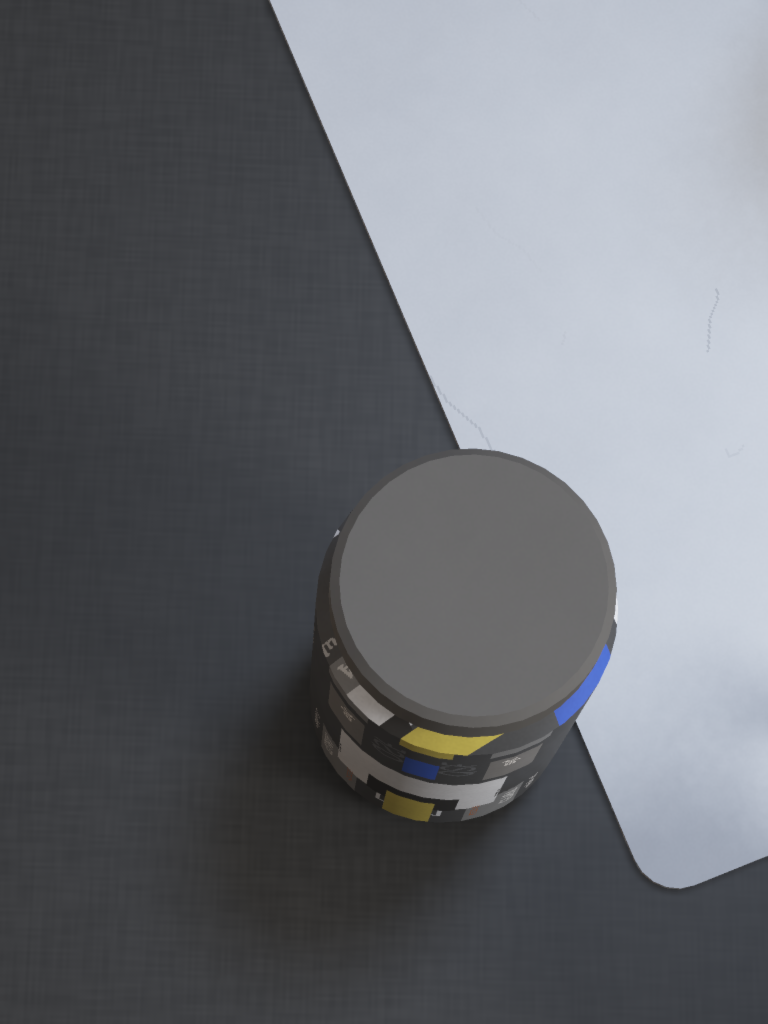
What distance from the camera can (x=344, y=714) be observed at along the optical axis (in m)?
0.562

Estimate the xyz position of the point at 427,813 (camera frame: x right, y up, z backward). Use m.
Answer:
(0.011, -0.075, -0.619)

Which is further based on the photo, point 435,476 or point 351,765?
point 351,765

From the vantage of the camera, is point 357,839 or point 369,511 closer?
point 369,511

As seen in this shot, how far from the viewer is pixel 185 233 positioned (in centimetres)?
68.0

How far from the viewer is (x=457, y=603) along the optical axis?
0.528m

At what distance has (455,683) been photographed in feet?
1.717

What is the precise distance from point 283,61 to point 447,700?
0.243 m

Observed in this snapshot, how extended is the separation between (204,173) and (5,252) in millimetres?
59

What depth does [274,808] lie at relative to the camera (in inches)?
25.15

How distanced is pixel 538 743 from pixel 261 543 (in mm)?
135

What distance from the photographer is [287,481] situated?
0.663 metres

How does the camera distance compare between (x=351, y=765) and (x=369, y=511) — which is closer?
(x=369, y=511)

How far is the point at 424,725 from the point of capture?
20.87 inches

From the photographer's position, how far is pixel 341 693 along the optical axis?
1.798ft

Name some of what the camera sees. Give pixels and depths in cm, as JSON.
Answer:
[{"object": "jar", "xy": [458, 633], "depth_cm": 52.6}]

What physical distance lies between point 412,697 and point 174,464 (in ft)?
0.530

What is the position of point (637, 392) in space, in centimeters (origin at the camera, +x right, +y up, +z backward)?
(6.8, 3.2, -67.1)
